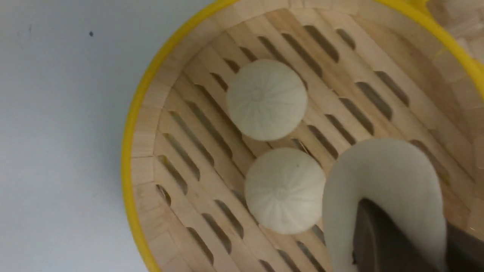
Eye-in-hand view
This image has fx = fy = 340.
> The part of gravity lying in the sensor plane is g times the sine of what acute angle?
16 degrees
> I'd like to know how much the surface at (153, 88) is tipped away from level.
82 degrees
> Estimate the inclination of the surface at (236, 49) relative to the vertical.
80 degrees
